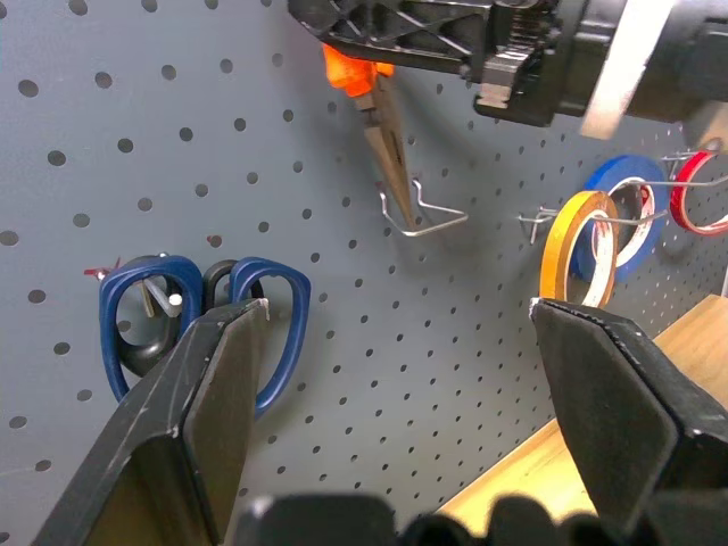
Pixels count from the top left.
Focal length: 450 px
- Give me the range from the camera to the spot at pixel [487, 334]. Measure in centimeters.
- 34.0 cm
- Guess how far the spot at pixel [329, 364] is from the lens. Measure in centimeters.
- 26.5 cm
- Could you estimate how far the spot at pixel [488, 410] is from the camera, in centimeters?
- 37.1 cm
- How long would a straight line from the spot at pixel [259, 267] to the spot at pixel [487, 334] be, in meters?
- 0.213 m
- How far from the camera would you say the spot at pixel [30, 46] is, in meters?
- 0.155 m
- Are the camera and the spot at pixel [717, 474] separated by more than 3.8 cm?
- yes
